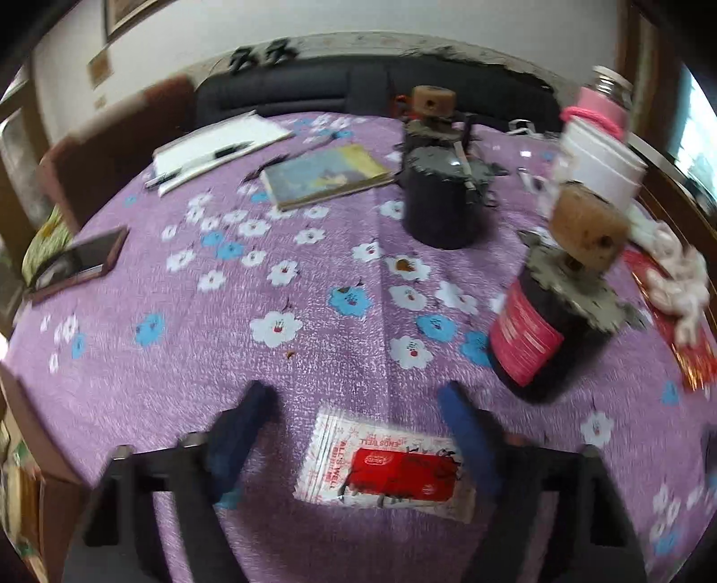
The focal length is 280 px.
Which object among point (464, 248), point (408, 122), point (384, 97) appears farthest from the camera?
point (384, 97)

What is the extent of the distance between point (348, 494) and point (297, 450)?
0.028 m

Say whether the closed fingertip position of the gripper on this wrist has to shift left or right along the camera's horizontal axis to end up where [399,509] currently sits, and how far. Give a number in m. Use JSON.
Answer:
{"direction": "right", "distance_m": 0.018}

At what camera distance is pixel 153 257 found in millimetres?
182

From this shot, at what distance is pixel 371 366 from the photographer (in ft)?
0.411

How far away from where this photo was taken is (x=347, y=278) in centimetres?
16.0

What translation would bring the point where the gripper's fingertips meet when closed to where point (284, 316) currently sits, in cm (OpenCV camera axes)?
(-3.7, -3.1, 1.5)

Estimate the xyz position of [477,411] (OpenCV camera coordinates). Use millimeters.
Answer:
(44, 37, 87)

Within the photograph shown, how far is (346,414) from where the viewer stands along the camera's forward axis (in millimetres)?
113

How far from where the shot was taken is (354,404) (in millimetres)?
115

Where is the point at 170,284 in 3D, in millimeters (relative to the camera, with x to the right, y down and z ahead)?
(-129, -17, 162)

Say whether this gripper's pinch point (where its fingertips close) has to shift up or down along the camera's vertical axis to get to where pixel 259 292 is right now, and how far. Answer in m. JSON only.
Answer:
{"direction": "up", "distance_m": 0.044}

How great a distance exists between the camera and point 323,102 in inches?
36.02

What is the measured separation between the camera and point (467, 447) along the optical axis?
0.081 metres

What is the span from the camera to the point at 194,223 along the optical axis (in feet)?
0.672

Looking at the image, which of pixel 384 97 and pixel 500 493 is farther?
pixel 384 97

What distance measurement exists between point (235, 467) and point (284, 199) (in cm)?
19.5

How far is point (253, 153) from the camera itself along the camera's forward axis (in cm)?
28.6

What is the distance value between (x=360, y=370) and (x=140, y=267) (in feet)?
0.647

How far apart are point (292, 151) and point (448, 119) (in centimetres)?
17.9

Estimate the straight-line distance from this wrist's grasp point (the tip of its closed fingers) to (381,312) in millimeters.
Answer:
38

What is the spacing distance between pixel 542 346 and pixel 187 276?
0.689ft

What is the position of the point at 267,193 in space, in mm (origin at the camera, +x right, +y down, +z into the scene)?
(-78, -103, 224)

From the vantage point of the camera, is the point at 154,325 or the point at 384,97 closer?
the point at 154,325

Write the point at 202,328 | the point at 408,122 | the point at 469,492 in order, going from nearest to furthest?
the point at 469,492
the point at 202,328
the point at 408,122

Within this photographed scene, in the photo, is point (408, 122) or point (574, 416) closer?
point (574, 416)

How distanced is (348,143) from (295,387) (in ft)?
0.889
